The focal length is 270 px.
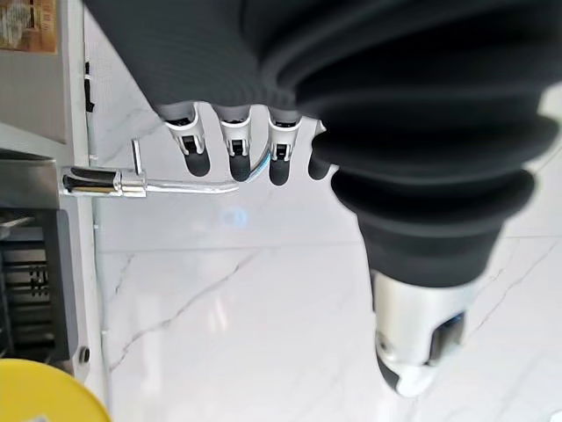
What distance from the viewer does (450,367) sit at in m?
0.852

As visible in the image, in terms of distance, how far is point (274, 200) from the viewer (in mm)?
584

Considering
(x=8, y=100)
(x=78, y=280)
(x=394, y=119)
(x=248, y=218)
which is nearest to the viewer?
(x=394, y=119)

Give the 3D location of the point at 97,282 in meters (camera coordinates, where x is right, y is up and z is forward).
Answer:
(-0.338, -0.099, 0.498)

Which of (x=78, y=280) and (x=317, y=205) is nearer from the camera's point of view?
(x=78, y=280)

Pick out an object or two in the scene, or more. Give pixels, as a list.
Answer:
- yellow plate (40, 394)

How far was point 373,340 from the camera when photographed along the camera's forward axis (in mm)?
747

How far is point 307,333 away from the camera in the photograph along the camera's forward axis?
67.3cm

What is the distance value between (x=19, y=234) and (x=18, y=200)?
0.132 feet

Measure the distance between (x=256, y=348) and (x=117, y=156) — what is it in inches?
19.21

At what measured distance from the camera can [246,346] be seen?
0.624 meters

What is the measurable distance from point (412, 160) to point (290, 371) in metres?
0.725

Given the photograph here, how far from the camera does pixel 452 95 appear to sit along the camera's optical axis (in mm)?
45

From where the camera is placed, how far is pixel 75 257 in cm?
40.7

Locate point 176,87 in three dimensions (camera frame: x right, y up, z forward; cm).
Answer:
(-3.0, 4.0, 7.6)

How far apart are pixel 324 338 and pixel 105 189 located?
579 mm

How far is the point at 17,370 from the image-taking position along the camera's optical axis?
267 millimetres

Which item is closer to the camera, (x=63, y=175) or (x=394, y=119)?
(x=394, y=119)
